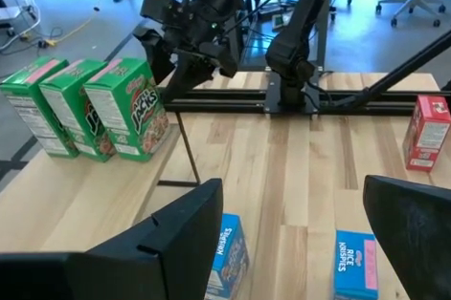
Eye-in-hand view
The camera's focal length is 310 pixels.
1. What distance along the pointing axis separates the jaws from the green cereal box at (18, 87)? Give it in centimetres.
~26.2 centimeters
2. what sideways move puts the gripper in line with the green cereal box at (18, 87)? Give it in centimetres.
left by 29.9 centimeters
